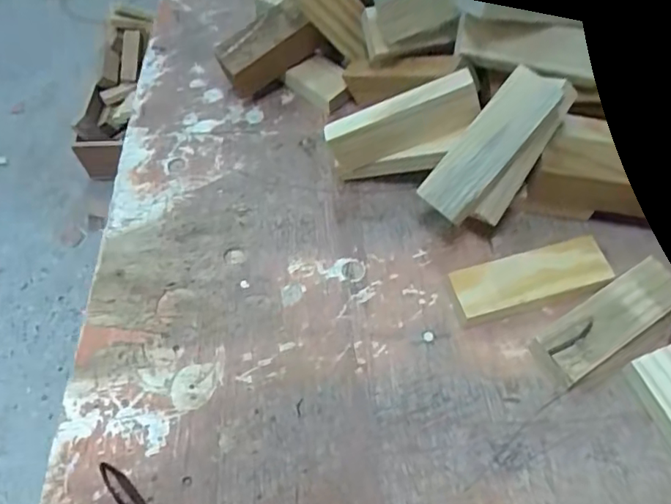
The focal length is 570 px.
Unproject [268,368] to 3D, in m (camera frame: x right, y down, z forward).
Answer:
(-0.052, 0.090, 0.442)

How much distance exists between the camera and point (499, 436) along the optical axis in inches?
16.23

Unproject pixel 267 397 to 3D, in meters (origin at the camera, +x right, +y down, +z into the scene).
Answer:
(-0.051, 0.110, 0.431)

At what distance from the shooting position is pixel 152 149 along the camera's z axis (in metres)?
0.56

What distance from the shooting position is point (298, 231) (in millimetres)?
506

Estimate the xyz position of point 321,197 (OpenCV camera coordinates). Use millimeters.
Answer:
(-13, -50, 523)

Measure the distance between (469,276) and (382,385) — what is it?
0.11 metres

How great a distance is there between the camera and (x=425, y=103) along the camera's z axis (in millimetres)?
468

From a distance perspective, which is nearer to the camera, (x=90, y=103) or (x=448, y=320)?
(x=448, y=320)

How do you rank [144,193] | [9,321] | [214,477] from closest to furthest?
[214,477]
[144,193]
[9,321]

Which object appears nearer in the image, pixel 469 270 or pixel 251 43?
pixel 469 270

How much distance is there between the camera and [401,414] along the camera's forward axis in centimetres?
42.3

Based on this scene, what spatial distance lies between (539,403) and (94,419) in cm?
33.0

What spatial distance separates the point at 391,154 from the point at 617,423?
0.909 ft

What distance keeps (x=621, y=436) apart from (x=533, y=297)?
4.56 inches

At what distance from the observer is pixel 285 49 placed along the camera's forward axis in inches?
22.23

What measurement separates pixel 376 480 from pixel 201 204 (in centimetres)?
28.0

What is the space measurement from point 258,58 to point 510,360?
1.171 feet

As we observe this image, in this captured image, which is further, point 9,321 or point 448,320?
point 9,321

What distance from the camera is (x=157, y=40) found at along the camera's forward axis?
66.2 centimetres

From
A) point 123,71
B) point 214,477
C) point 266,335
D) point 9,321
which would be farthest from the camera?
point 123,71

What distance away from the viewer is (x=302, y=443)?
1.354 feet

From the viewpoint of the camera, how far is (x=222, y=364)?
0.45 meters
